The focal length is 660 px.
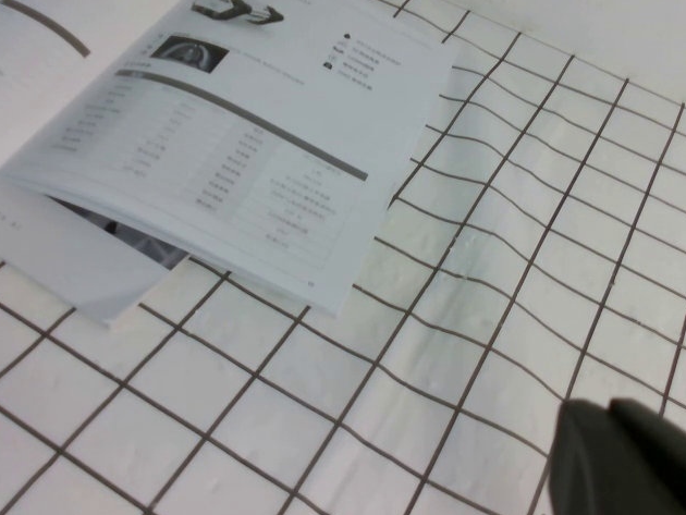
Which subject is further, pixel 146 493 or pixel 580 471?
pixel 146 493

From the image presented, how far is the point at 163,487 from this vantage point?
11.53 inches

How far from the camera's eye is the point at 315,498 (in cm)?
30.1

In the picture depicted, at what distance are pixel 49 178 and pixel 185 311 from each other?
0.374ft

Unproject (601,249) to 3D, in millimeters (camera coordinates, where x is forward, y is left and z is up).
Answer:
(433, -168, 5)

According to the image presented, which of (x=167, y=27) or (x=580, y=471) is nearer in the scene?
(x=580, y=471)

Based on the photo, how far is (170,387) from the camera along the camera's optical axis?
32.2cm

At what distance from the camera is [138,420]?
0.309m

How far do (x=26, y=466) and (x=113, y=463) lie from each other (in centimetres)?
3.6

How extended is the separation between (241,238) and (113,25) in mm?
202

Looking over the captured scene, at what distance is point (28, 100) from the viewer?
1.342ft

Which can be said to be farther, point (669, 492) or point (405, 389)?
point (405, 389)

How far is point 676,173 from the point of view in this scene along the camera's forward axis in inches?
19.51

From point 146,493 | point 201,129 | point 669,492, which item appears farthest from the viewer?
point 201,129

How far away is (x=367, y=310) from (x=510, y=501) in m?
0.122

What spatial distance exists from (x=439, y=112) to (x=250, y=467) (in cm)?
30.1

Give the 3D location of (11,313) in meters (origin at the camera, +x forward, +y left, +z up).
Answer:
(0.332, 0.166, -0.028)

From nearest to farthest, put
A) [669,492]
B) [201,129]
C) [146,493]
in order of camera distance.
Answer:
[669,492], [146,493], [201,129]

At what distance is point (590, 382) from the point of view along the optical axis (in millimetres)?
367

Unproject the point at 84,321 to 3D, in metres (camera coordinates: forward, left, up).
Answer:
(0.335, 0.131, -0.033)

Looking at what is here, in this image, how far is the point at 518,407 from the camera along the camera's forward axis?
1.122ft

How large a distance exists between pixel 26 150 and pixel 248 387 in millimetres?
200

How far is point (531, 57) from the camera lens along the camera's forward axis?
0.557m
